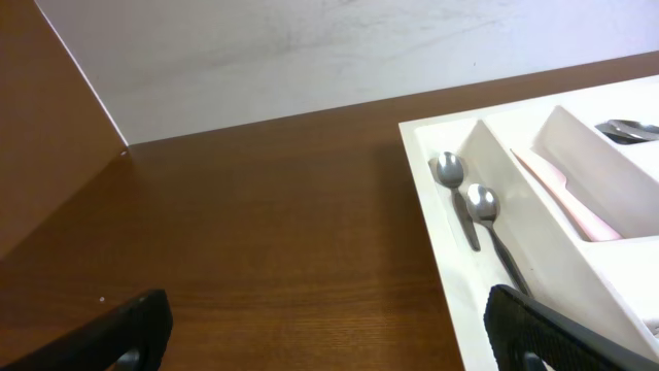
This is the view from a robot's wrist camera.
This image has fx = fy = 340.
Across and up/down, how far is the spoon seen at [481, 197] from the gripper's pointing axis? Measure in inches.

Right 5.9 in, down 3.3 in

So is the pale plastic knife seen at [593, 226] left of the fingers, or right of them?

Right

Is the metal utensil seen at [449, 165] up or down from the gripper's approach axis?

Down

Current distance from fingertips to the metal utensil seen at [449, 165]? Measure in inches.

12.3 in

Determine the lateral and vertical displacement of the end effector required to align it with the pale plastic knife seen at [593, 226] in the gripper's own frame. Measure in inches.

Right 8.9 in, down 3.3 in

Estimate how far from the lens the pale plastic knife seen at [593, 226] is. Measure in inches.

11.2 in

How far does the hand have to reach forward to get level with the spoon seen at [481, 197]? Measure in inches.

8.8 in

